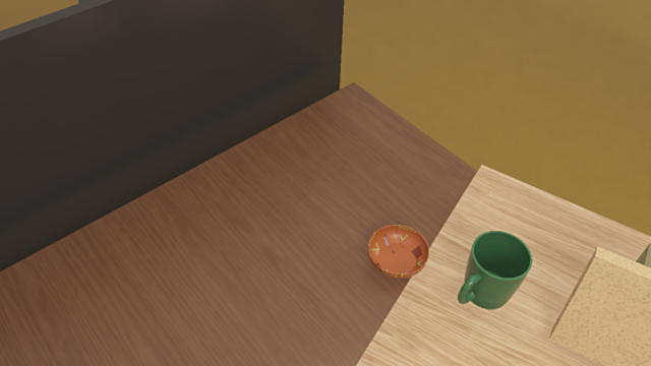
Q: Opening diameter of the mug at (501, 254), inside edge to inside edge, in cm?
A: 7.2
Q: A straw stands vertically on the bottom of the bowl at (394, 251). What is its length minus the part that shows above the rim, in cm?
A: 2.3
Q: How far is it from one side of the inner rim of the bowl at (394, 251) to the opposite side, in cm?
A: 8.4
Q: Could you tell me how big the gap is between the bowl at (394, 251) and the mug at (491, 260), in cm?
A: 5.3
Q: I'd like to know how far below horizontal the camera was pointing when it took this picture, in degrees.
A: 48
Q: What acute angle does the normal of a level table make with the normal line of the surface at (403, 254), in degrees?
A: 0
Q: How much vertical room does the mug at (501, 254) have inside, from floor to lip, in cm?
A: 8.2
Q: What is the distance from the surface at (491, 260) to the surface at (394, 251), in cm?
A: 13.7
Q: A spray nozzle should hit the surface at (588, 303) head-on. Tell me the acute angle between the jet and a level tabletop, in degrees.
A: 19
